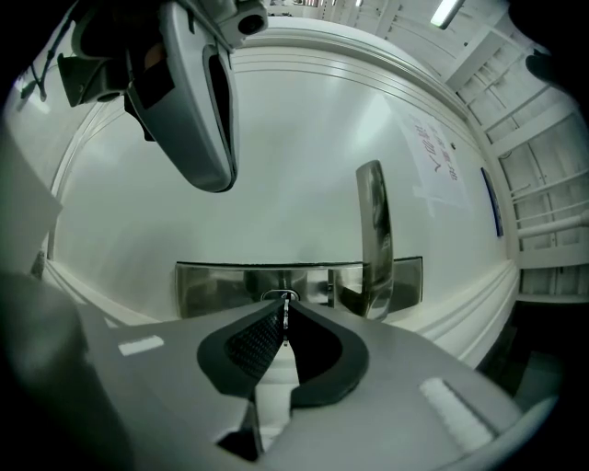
I want to know how far the spot at pixel (395, 254) is from the camera. [inches] 6.3 inches
quick q: the spot at pixel (246, 321) under 1.1 inches from the cam? Yes or no? no
what depth is the spot at pixel (313, 157) at
[inches] 6.8 inches
For this photo, is the spot at pixel (290, 170) or the spot at pixel (222, 182) closer to the camera? the spot at pixel (222, 182)
Compute the depth of the spot at pixel (246, 292) in camera coordinates. [inches] 5.1 inches
